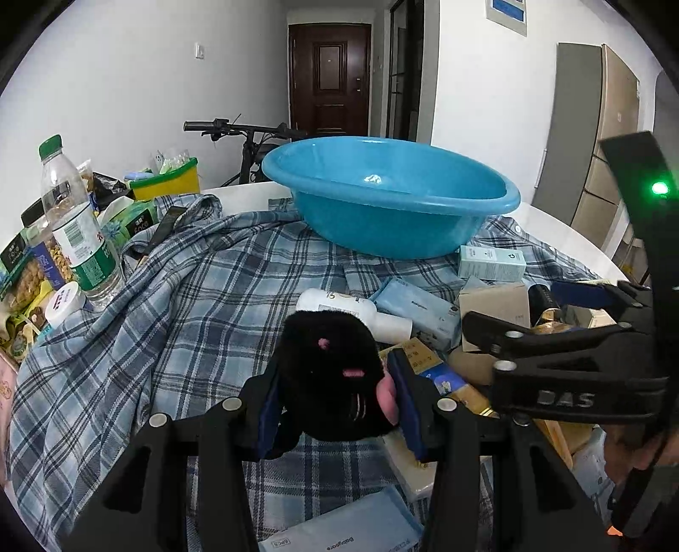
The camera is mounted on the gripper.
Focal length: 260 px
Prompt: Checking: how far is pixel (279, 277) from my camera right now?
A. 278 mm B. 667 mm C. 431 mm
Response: A. 278 mm

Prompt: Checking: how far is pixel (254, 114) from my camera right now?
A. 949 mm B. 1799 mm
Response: B. 1799 mm

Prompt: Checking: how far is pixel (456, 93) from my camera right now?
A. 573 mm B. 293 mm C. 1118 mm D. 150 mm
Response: C. 1118 mm

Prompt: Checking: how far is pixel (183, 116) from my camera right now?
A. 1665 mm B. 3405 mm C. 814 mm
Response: C. 814 mm

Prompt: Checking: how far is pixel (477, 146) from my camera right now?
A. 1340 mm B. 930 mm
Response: A. 1340 mm

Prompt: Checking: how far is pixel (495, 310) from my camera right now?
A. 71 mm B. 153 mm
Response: B. 153 mm

